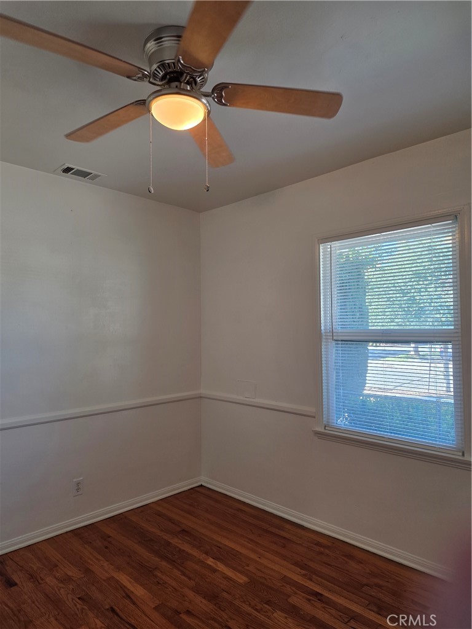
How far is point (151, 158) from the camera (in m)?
1.58
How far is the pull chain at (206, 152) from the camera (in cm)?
157.0
